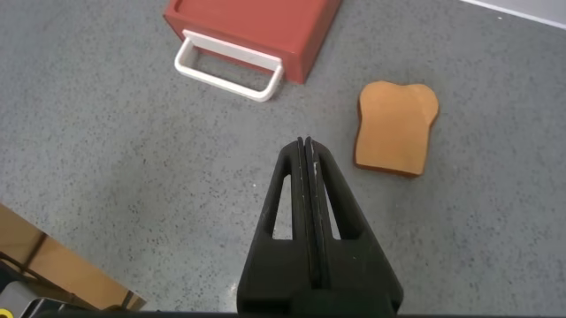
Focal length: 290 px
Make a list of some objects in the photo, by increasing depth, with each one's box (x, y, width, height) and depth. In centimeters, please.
1. red box with white handle: [164, 0, 176, 102]; 33.6 cm
2. toy bread slice: [355, 81, 84, 96]; 35.0 cm

